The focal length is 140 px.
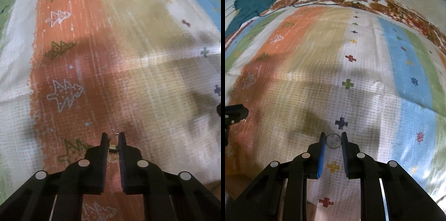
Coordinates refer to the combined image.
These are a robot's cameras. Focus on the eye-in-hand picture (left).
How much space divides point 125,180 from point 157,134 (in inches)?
3.12

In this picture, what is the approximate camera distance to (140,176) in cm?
7.2

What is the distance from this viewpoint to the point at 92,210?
11.5 centimetres

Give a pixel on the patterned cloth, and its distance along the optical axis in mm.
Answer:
(133, 22), 161 mm

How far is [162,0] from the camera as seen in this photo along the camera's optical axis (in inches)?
6.75

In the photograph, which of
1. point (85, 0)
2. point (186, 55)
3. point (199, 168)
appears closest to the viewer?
point (199, 168)

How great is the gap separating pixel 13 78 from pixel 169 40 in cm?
21.1

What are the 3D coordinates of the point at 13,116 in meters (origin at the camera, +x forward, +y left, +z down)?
(0.134, 0.114, 0.009)

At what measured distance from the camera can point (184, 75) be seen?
14.6 centimetres

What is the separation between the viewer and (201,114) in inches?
5.45

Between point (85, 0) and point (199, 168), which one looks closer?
point (199, 168)

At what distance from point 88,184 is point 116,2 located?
0.774 feet

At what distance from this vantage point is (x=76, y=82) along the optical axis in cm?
14.6

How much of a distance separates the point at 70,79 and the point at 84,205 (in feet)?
0.446

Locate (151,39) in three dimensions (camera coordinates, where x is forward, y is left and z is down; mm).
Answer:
(154, -53, -90)

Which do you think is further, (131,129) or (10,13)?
(10,13)

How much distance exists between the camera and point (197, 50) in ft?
0.488

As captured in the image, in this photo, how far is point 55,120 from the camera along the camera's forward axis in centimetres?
13.7
